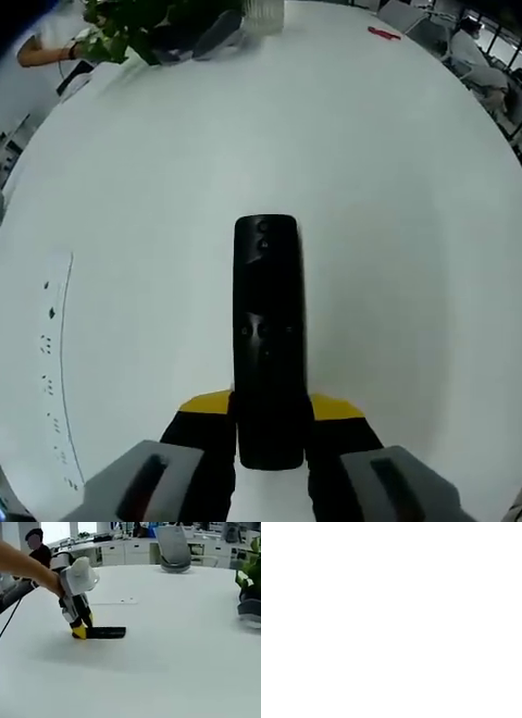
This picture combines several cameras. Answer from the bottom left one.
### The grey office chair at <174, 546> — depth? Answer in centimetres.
157.4 centimeters

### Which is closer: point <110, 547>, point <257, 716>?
Point <257, 716>

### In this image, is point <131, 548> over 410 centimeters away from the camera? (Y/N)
N

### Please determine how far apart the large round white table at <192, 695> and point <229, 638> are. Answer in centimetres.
20.6 centimeters

